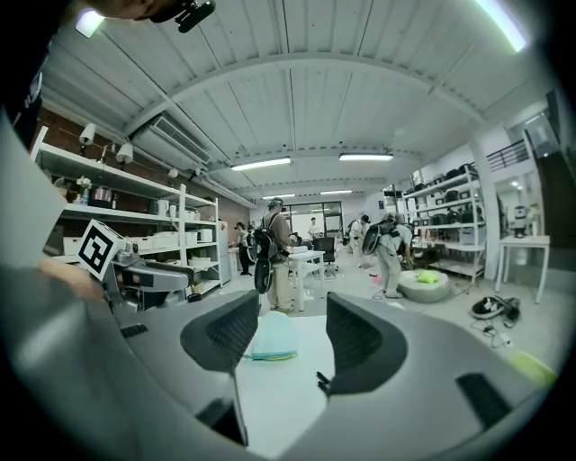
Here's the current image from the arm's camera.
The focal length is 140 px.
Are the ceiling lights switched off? No, they're on.
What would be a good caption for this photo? People working in a bright workshop
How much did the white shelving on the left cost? Can't tell from a photo.
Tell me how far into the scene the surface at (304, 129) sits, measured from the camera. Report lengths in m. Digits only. 2.07
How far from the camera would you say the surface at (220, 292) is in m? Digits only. 2.49
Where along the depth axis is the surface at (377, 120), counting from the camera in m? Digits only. 1.70
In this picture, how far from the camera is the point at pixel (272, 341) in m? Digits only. 0.36
